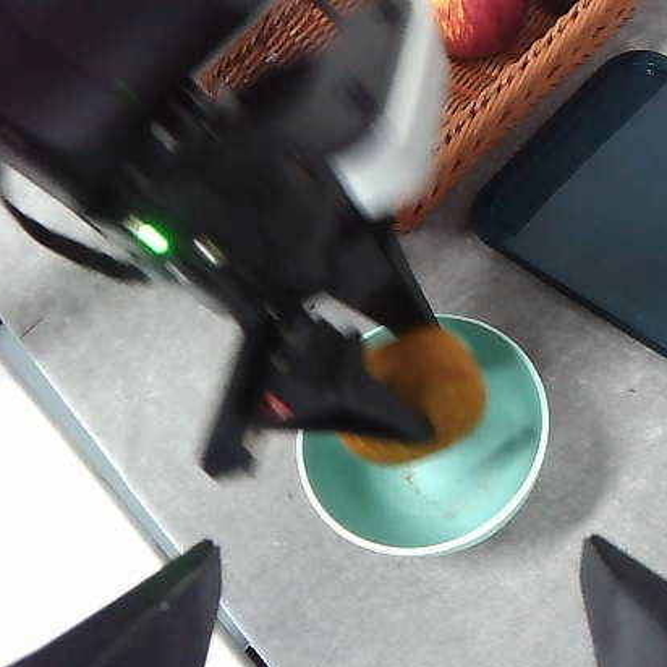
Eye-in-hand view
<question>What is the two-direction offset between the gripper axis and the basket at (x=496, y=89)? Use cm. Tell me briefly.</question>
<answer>Go 5 cm right and 8 cm up.</answer>
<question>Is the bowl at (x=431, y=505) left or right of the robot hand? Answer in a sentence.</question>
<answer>To center on the bowl at (x=431, y=505), the arm must translate right.</answer>
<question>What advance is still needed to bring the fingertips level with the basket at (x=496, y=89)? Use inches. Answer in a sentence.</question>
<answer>The basket at (x=496, y=89) lies ahead of the gripper tips, along the gripper axis, by 13 in.</answer>
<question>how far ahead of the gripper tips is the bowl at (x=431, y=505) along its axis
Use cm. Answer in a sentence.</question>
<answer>The approach-axis offset between the TCP and the bowl at (x=431, y=505) is 22 cm.</answer>
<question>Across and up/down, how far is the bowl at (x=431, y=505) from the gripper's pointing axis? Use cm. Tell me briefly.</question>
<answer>It's 2 cm right and 12 cm down.</answer>
